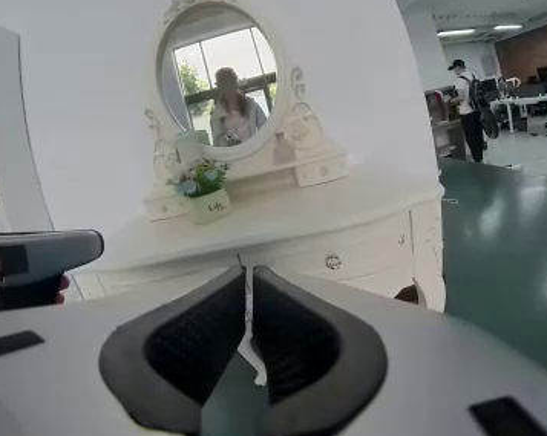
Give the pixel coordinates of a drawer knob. [331, 262]
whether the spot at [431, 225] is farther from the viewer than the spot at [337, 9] No
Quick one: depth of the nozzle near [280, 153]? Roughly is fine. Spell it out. No nozzle in view
